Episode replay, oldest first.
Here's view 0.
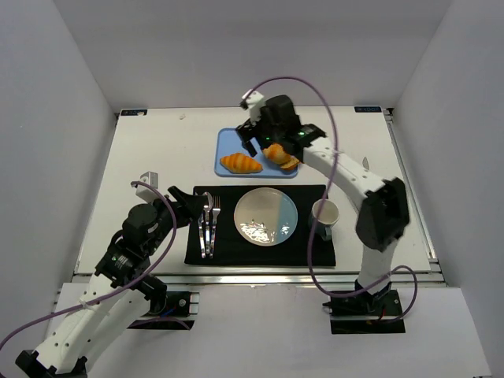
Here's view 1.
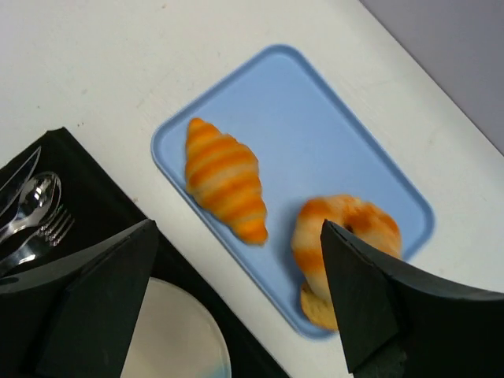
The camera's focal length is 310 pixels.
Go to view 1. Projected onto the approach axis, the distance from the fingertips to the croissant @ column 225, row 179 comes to 0.124 m.
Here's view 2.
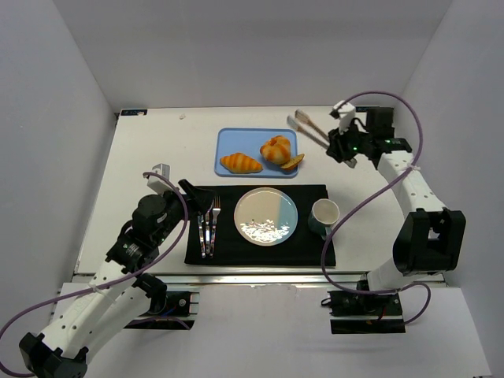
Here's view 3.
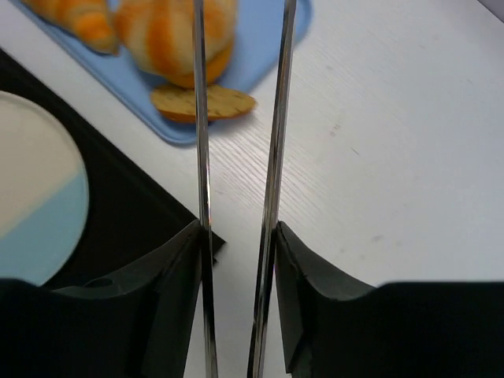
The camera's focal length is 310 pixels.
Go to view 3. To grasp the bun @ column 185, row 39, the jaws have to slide left.
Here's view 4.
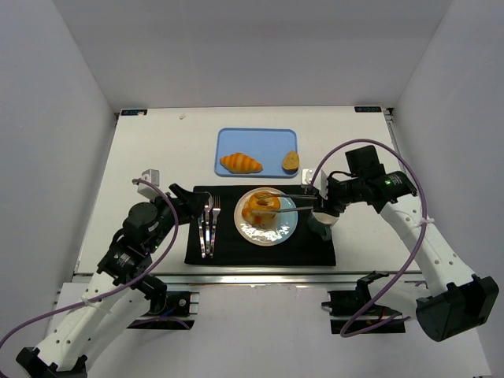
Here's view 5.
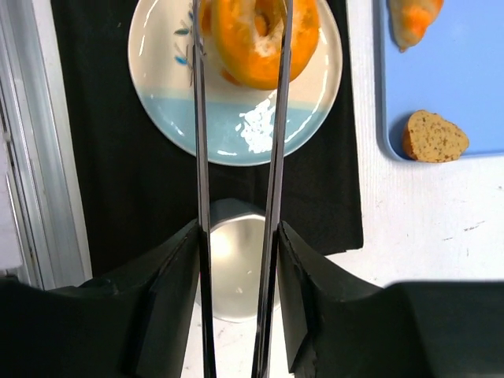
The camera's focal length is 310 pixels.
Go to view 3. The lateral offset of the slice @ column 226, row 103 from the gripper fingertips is 0.019 m to the left.
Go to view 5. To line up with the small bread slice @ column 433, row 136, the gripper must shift right.
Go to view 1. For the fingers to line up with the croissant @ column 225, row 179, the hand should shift 0.021 m to the left.
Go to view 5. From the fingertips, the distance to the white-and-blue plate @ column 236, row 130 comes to 0.180 m.
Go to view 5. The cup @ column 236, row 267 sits 0.083 m from the gripper's fingertips.
